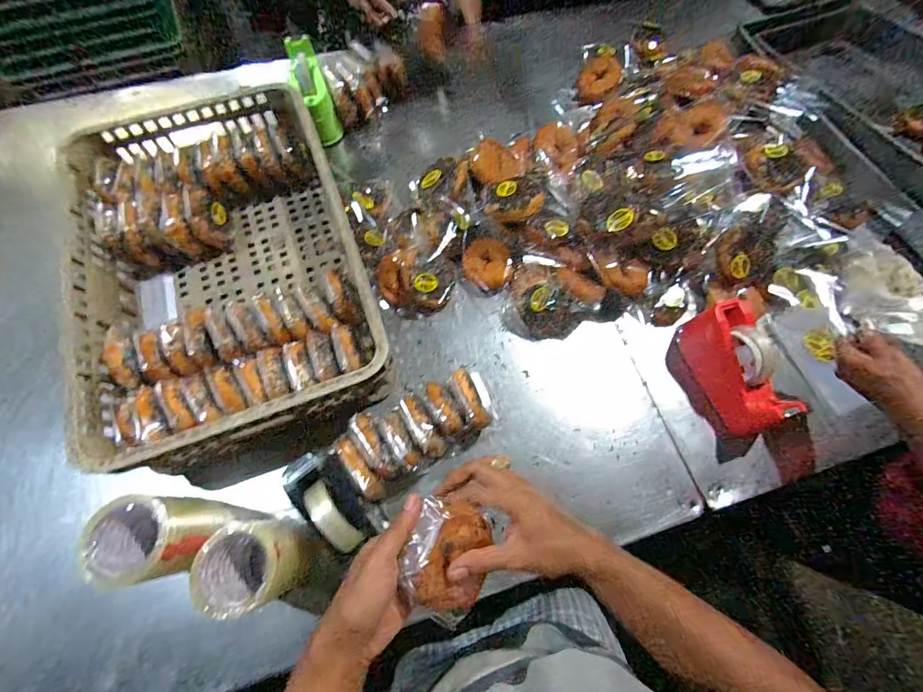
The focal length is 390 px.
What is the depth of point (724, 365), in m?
0.597
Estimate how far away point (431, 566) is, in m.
0.347
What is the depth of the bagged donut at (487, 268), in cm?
73.5
